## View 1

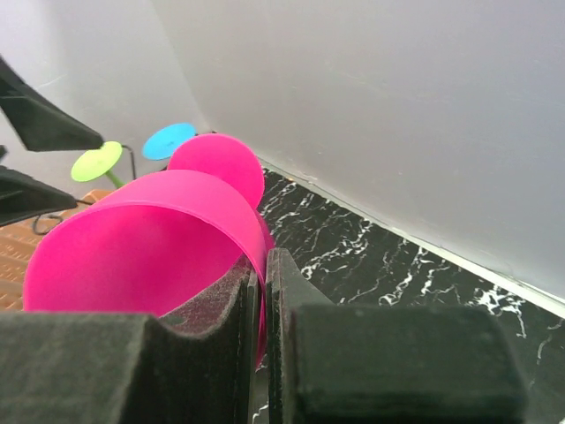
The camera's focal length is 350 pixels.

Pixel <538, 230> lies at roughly 51.0 cm from the camera.
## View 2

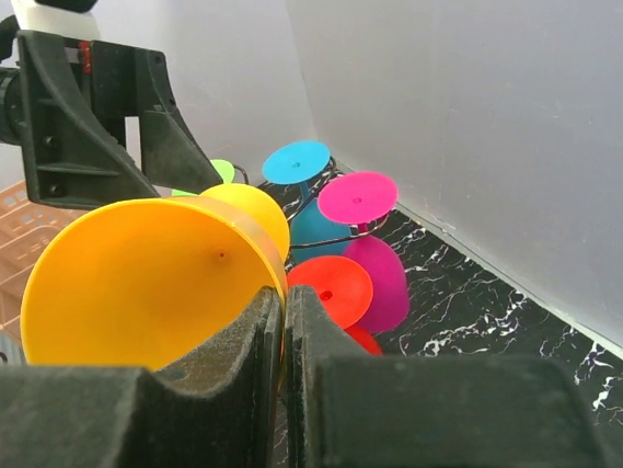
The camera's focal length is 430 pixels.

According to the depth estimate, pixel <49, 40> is 24.5 cm from the camera.
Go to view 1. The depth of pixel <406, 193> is 65.0 cm.
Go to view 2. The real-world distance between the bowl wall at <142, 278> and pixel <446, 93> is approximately 60.5 cm.
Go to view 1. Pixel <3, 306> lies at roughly 51.2 cm from the camera.
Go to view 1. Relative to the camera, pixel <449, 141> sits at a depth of 51.8 cm.
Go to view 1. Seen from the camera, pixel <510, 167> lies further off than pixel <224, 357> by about 41.3 cm.
